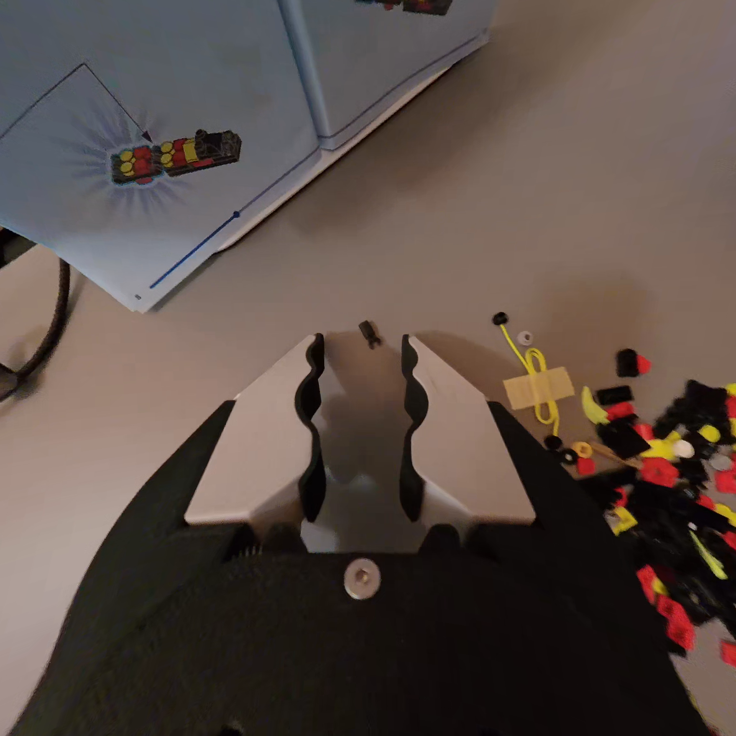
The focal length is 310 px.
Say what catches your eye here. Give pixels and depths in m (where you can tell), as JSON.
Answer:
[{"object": "open light-blue instruction booklet", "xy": [179, 119], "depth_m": 0.122}, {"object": "dark cable", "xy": [51, 330]}, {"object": "card", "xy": [538, 386], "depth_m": 0.156}]

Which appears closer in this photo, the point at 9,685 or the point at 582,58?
the point at 9,685

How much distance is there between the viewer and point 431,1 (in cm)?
15.3

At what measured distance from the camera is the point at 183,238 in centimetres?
15.0

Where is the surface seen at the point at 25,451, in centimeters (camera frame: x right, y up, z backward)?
(-15.9, -3.9, -14.3)

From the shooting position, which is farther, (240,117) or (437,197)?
(437,197)

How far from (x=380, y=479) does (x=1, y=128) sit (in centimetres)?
18.0

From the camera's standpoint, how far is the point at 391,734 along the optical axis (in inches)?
1.44

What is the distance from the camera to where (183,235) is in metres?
0.149

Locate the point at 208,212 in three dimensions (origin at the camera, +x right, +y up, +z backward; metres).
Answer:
(-0.078, 0.076, -0.151)

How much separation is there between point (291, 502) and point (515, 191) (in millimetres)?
200

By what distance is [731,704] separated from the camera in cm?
13.8

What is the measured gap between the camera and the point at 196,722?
0.122 feet

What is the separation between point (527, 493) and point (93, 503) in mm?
180

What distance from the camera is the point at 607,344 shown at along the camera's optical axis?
0.542 ft

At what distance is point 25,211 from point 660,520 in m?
0.292

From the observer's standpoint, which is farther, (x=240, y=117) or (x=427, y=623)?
(x=240, y=117)

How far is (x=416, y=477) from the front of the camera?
7.2 centimetres
